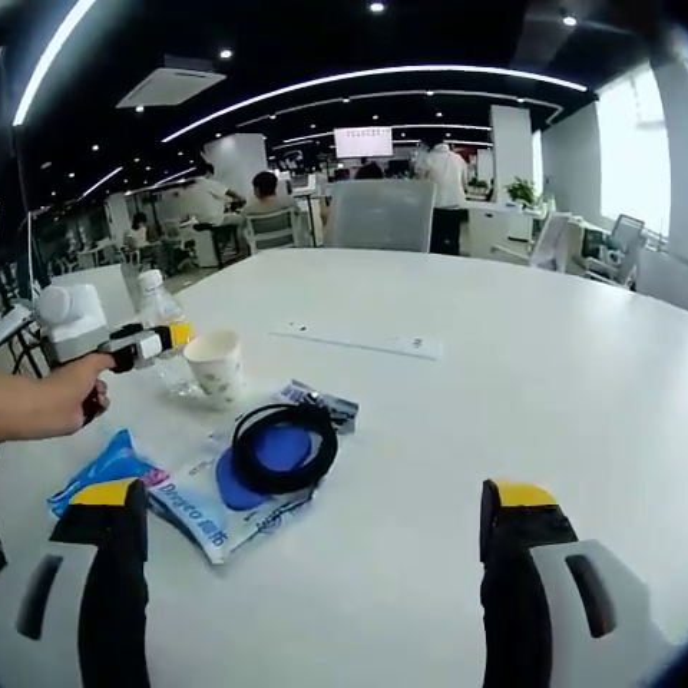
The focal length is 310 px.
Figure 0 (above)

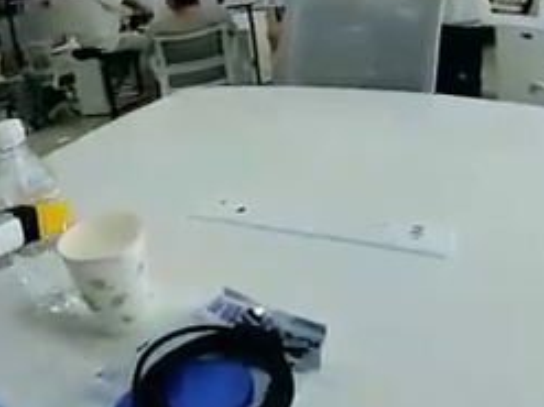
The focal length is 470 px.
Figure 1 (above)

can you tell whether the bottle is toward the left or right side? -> left
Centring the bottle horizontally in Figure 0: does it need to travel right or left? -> right
